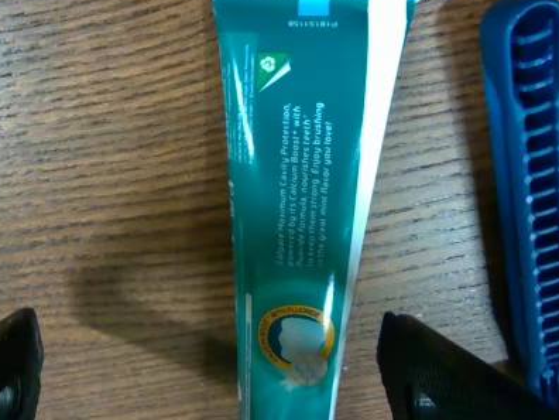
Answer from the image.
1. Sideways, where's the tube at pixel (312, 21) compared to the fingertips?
Right by 0.5 inches
